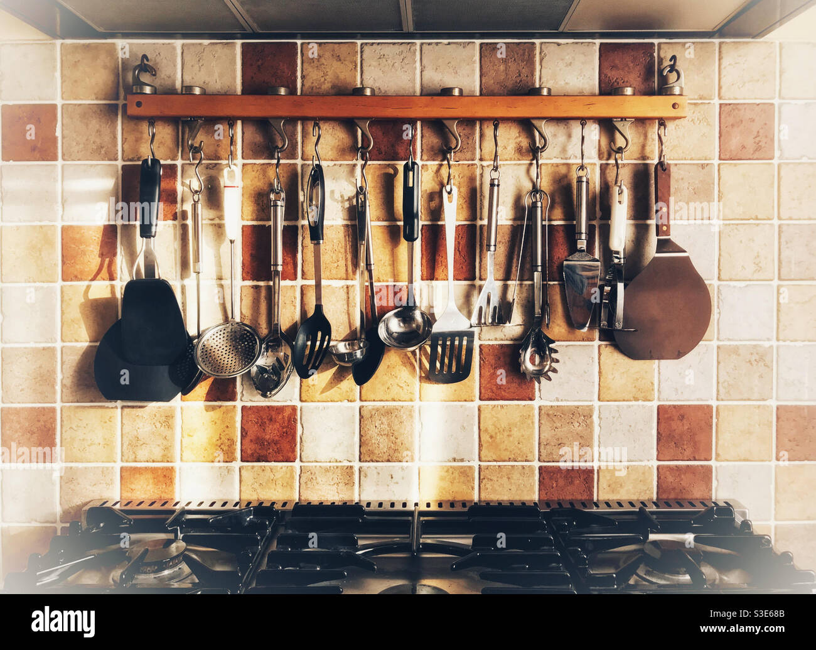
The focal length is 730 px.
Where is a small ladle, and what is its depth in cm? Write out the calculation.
Pixel: (410, 314)
Opposite edges: (405, 348), (411, 156)
Apparent span = √((411 − 405)² + (348 − 156)²) = 192 px
Actual span ≈ 32.4 cm
Distance = focal length × actual span ÷ apparent span = 730 × 32.4 ÷ 192 = 123.2 cm
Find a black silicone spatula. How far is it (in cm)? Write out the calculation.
Pixel: (151, 291)
Opposite edges: (147, 159), (152, 365)
Apparent span = √((152 − 147)² + (365 − 159)²) = 206 px
Actual span ≈ 34.4 cm
Distance = focal length × actual span ÷ apparent span = 730 × 34.4 ÷ 206 = 121.9 cm
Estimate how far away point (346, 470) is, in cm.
125.7
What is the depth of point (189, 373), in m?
1.240
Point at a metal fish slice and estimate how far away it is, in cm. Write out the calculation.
Pixel: (450, 319)
Opposite edges: (450, 187), (450, 383)
Apparent span = 383 − 187 = 196 px
Actual span ≈ 33.0 cm
Distance = focal length × actual span ÷ apparent span = 730 × 33.0 ÷ 196 = 122.9 cm
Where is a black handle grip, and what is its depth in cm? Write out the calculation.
Pixel: (149, 197)
Opposite edges: (146, 238), (151, 158)
Apparent span = √((151 − 146)² + (238 − 158)²) = 80 px
Actual span ≈ 13.1 cm
Distance = focal length × actual span ÷ apparent span = 730 × 13.1 ÷ 80 = 119.5 cm
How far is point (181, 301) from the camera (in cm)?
124.9
